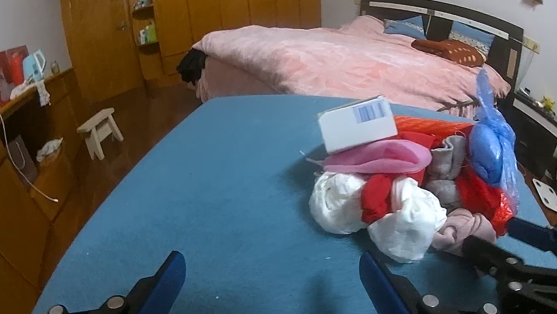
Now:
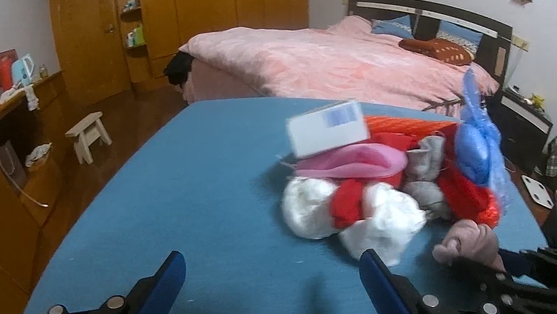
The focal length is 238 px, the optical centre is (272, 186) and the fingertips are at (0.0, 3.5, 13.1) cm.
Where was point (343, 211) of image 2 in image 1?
[372, 205]
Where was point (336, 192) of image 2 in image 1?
[365, 187]
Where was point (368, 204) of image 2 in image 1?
[397, 198]
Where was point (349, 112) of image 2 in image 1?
[379, 108]
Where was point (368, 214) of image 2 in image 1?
[397, 208]
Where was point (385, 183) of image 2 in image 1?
[412, 178]
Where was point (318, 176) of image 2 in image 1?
[347, 171]
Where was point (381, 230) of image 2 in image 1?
[410, 223]
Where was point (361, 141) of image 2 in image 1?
[389, 137]
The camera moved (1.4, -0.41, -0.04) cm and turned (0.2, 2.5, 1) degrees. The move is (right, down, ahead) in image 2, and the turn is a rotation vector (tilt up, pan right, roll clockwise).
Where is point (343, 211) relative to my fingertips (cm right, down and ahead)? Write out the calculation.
Match in image 1: (372, 205)
Lens distortion: too large to triangulate
Depth by eye ~ 14.0 cm
Right of the camera = (x - centre x) * depth / focal length = (343 - 272) * 14.0 / 238 = 4.2 cm
Down from the camera = (y - centre y) * depth / focal length = (211 - 186) * 14.0 / 238 = 1.5 cm
Offset = (right, down, depth) - fingertips = (4.2, 1.5, 14.0) - (0.0, 3.5, 13.1) = (4.2, -2.0, 0.9) cm
Between the fingers? maybe
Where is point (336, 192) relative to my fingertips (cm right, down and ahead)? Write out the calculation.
Match in image 1: (365, 187)
Lens distortion: too large to triangulate
Depth by eye ~ 15.0 cm
Right of the camera ~ 4.2 cm
Down from the camera ~ 0.4 cm
Offset = (right, down, depth) - fingertips = (4.2, 0.4, 15.0) - (0.0, 3.5, 13.1) = (4.2, -3.1, 1.9) cm
Between the fingers? no
